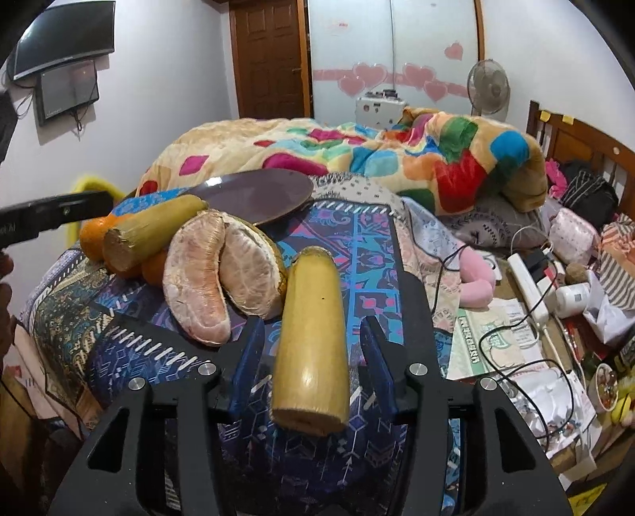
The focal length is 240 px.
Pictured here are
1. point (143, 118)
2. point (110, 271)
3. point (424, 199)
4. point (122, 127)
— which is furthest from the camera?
point (143, 118)

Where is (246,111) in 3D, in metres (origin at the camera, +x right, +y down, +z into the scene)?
(-0.741, -1.758, 2.385)

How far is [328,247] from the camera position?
0.708ft

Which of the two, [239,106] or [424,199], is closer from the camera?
[424,199]

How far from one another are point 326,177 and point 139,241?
0.882ft

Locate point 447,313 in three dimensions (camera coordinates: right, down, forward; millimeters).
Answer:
(217, 79, 339)

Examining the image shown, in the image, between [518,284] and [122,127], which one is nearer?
[518,284]

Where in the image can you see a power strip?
(530, 285)

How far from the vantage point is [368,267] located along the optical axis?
19.0 cm

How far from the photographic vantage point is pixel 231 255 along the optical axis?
0.17 meters

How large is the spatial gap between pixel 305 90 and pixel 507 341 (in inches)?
82.94

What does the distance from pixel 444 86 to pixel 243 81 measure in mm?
2094

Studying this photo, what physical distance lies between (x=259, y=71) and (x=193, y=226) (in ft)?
9.31

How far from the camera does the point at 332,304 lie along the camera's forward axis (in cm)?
12.7

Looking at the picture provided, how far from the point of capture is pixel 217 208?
29.0cm

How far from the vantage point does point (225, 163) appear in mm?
586

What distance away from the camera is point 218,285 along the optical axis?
0.527 ft

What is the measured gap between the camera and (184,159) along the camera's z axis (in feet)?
2.12
